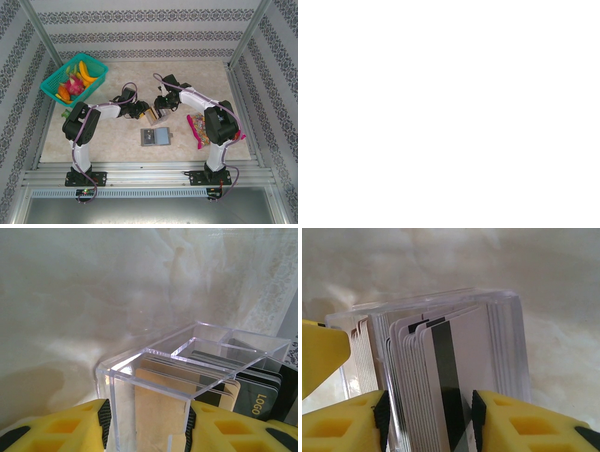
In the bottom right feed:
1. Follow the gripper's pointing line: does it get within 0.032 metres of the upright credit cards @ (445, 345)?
Yes
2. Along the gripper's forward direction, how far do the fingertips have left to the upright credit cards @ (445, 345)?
Around 0.013 metres
